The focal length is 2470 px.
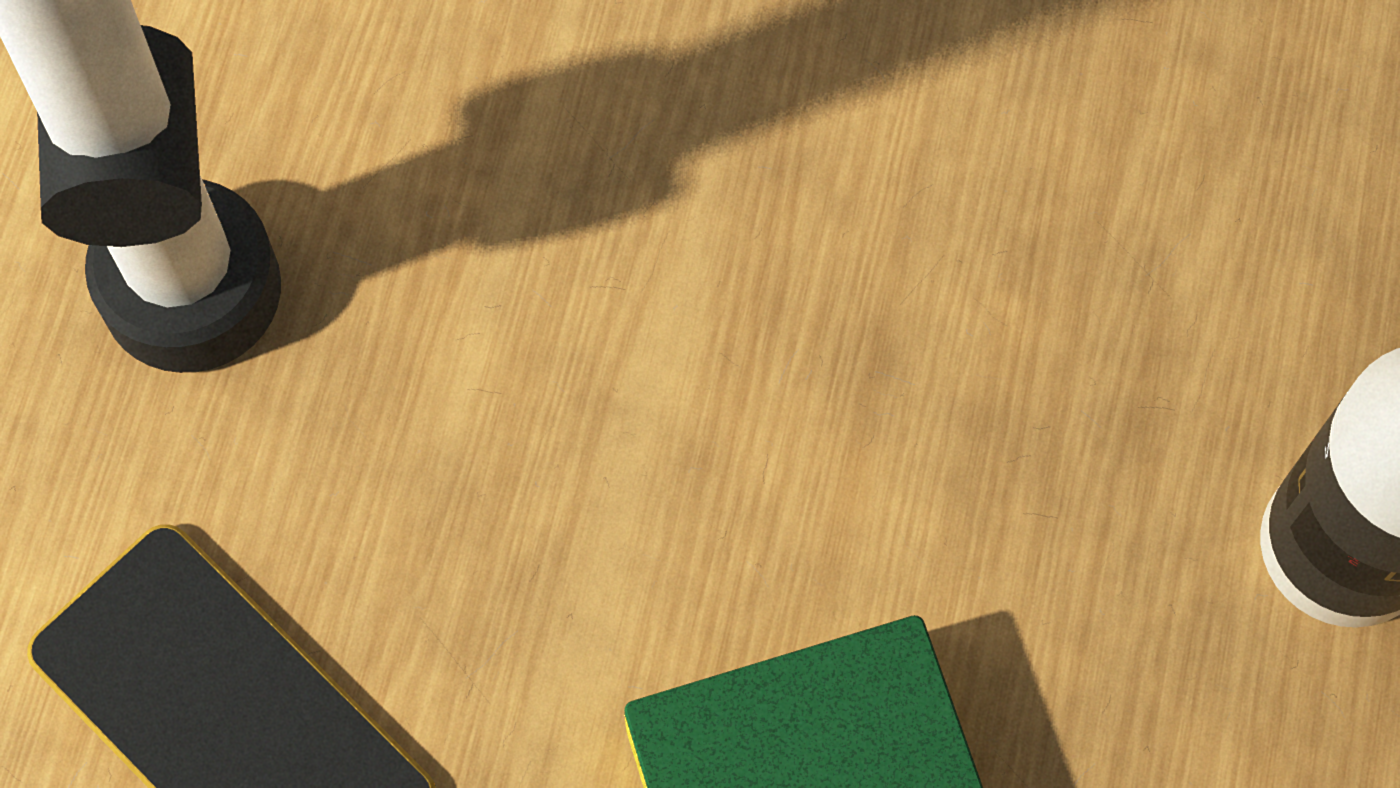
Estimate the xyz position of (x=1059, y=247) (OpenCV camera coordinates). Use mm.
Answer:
(143, -58, 981)

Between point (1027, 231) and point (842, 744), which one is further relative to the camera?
point (1027, 231)

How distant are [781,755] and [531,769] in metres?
0.096

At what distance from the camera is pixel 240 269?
0.937 meters

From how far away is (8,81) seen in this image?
39.50 inches

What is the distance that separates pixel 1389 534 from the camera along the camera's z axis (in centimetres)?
82.9

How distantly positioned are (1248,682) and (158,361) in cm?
43.0

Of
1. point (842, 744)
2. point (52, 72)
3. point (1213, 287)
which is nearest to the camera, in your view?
point (52, 72)

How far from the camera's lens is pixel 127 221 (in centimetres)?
83.9

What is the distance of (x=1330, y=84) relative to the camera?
1.007 m

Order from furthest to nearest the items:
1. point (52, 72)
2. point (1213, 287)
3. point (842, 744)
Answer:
point (1213, 287) > point (842, 744) > point (52, 72)

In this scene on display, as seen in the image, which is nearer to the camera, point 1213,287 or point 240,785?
point 240,785

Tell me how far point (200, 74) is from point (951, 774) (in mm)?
415

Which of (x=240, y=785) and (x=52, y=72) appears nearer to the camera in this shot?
(x=52, y=72)

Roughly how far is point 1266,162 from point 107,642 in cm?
49.1

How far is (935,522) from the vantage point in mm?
941

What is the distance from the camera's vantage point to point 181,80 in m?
0.838

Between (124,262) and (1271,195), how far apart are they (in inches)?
17.67

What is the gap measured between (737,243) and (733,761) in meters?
0.217

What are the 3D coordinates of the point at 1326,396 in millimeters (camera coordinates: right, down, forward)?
(243, 1, 959)

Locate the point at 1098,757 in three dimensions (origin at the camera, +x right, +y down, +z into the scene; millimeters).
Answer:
(147, 134, 909)

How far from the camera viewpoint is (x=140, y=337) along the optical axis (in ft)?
3.051

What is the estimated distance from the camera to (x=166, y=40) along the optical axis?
2.748 feet
